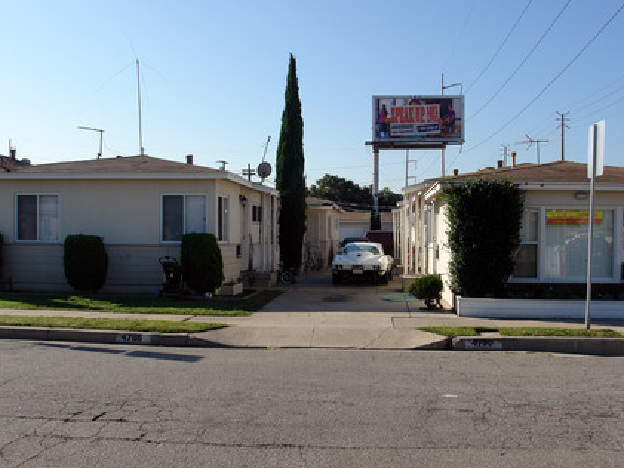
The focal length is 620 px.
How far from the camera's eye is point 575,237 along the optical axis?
1403cm

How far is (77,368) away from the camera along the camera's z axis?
829cm

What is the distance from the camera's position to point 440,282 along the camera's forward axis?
1420 centimetres

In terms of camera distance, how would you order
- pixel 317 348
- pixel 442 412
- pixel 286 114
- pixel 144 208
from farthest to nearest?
pixel 286 114 → pixel 144 208 → pixel 317 348 → pixel 442 412

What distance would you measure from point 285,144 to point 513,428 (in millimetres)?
20702

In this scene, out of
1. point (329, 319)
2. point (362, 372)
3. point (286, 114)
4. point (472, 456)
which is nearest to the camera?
point (472, 456)

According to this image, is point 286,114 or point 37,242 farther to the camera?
point 286,114

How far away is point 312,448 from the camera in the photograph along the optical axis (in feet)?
16.9

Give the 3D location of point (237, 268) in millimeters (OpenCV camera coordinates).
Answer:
(-2246, 1070, 19125)

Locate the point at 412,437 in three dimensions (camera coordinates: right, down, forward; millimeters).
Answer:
(889, 1796, 5393)

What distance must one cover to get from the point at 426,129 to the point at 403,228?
37.0 feet

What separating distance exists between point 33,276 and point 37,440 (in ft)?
42.7

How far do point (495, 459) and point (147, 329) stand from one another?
7462 mm

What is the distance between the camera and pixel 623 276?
13.8m

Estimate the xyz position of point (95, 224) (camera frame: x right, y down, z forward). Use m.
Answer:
(-5.76, -0.25, 17.00)

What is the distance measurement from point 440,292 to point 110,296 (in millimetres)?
8012

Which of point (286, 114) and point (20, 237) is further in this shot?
point (286, 114)

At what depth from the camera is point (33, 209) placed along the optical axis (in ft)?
57.0

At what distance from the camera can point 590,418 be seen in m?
5.98

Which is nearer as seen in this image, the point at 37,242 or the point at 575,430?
the point at 575,430

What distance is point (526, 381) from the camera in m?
7.63

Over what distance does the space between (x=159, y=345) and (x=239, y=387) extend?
11.9ft

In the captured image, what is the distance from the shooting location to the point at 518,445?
5186mm
